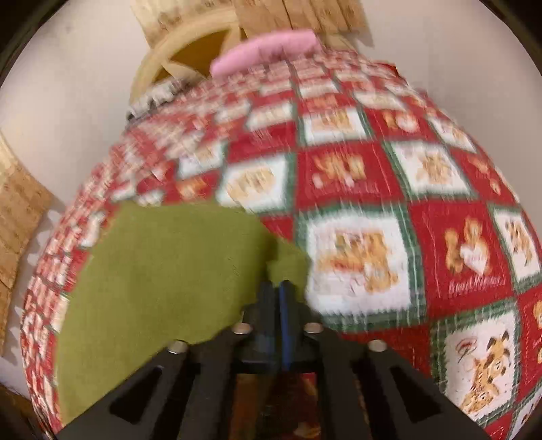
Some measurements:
Quick check: how far is the surface at (262, 270) from the surface at (264, 132)?
About 22.2 centimetres.
Am I right that the surface at (338, 219) is closer to the camera than the surface at (394, 253), or not? (Y/N)
N.
What's the camera-distance offset of the surface at (264, 132) beyond the surface at (180, 278)?
About 15.0 centimetres.
distance from camera to the surface at (262, 270)?
About 12.0 centimetres.
From the camera, how far is the surface at (283, 53)?
About 66.8 centimetres.
